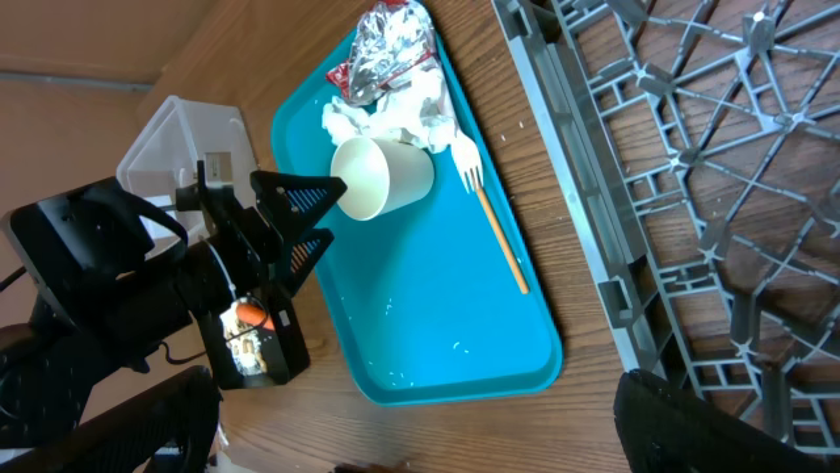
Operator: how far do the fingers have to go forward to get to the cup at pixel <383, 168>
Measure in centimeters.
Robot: Still 28.5 centimeters.
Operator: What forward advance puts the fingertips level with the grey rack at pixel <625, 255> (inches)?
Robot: Approx. 7.0 inches.
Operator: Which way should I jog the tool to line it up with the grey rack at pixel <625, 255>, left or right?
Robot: I'd say right.
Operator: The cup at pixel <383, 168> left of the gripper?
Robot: Yep
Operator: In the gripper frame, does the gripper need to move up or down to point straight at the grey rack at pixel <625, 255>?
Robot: It's down.
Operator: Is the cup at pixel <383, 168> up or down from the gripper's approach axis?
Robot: You'd move down.
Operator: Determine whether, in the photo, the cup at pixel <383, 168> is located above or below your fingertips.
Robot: The cup at pixel <383, 168> appears above the fingertips in the photo.
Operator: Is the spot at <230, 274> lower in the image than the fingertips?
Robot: Nope.
